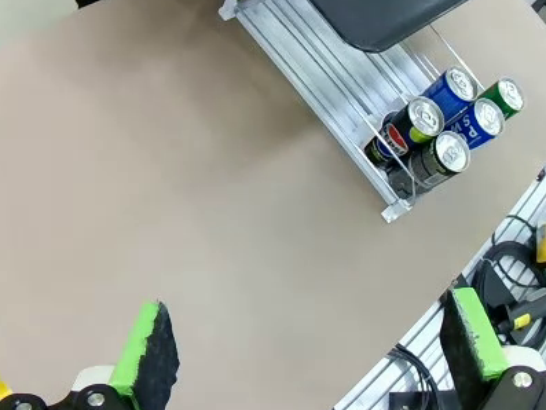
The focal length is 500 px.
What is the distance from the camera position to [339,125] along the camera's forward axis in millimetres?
664

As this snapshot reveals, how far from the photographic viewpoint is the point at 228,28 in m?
0.667

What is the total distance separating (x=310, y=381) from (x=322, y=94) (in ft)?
1.237

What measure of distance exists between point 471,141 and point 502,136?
23.3cm

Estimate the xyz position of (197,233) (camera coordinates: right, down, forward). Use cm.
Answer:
(-8.6, 3.3, 56.5)

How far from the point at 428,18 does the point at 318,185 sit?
0.813 feet

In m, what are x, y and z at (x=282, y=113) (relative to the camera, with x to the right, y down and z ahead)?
(0.013, -0.120, 0.651)

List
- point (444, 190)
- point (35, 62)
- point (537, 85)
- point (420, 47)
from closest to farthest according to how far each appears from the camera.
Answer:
1. point (35, 62)
2. point (444, 190)
3. point (420, 47)
4. point (537, 85)

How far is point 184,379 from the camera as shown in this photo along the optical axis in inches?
20.09

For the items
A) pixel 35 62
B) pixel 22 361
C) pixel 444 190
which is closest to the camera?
pixel 22 361

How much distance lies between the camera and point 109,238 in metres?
0.531

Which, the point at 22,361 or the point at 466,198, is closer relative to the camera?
the point at 22,361

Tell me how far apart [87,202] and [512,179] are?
0.646 metres

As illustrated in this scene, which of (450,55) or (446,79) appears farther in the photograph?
(450,55)

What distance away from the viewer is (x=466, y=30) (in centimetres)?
84.7

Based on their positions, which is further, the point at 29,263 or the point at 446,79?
the point at 446,79

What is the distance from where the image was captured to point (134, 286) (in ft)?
1.719

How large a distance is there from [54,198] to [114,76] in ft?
0.572

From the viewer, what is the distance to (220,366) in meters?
0.527

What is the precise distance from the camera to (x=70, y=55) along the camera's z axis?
0.577 meters

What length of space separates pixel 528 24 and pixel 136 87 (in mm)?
846

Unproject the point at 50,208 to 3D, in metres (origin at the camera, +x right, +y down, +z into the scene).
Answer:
(-0.247, 0.007, 0.518)

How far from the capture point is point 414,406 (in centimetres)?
72.3
